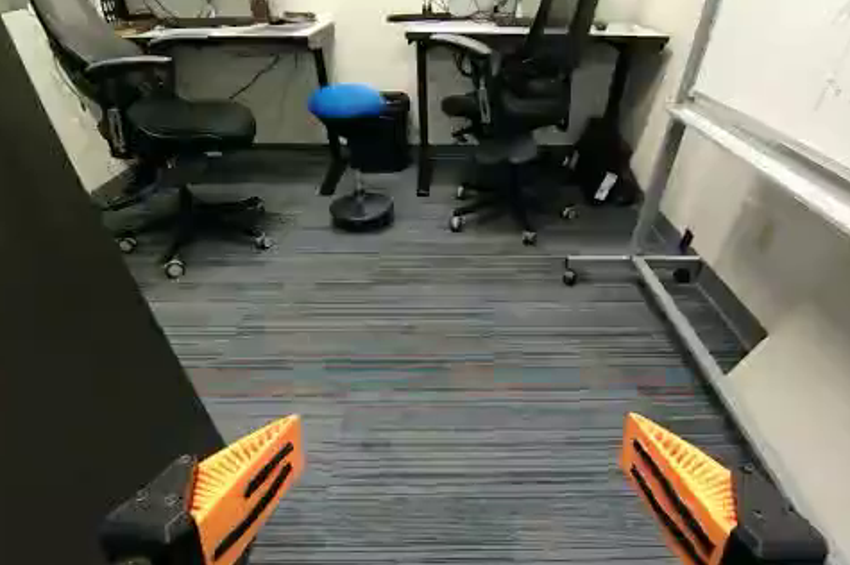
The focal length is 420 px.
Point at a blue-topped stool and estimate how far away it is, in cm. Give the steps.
Pixel: (362, 115)
Opposite edges: (357, 84), (357, 229)
Size in the image = 229 − 84 = 145 px
Actual size ≈ 61.1 cm
Depth = focal length × actual size / size in the image = 420 × 61.1 / 145 = 177.0 cm
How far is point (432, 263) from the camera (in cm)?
187.4
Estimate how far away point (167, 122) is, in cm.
157.3
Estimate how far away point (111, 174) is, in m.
2.233
